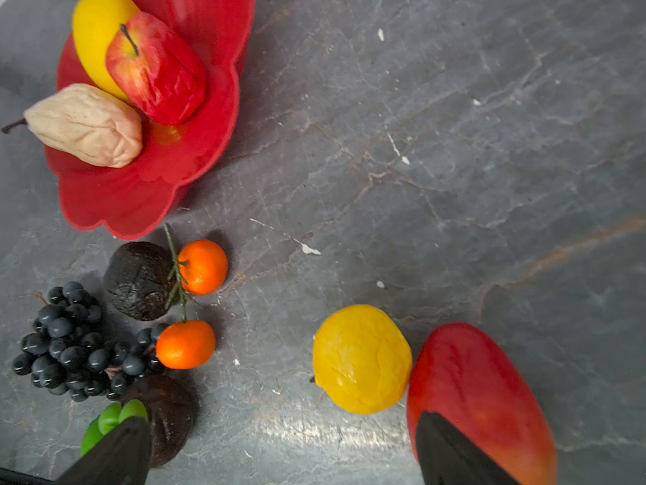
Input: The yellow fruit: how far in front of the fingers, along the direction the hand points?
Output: Around 49 millimetres forward.
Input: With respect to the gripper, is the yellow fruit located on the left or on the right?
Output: Right for the yellow fruit.
